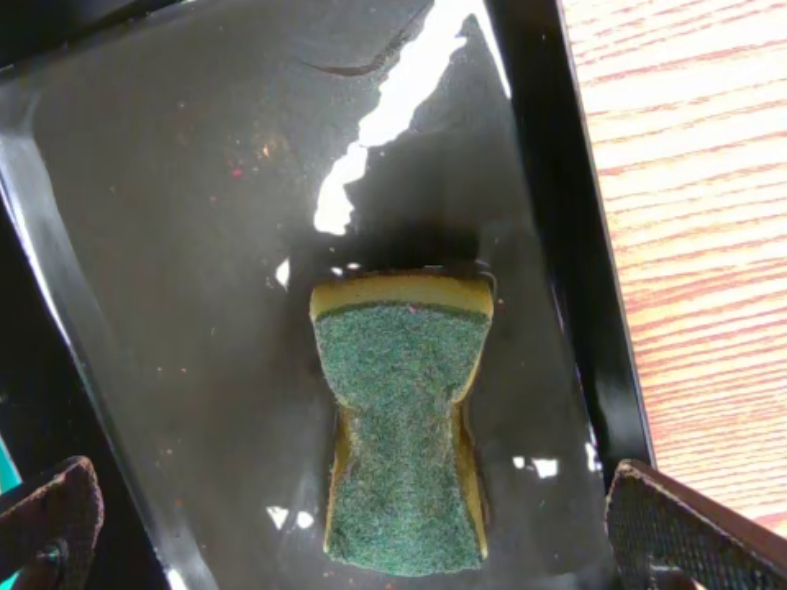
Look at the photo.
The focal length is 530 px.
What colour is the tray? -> The tray is black.
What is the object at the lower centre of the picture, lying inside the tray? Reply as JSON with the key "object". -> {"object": "sponge"}
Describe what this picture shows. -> A scouring sponge lies in a shiny, wet-looking dark tray beside a wood-grain surface, with parts of a gripper visible at the lower corners.
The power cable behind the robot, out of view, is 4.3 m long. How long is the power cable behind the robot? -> 4.3 m long
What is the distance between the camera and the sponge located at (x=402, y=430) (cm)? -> 16.0 cm
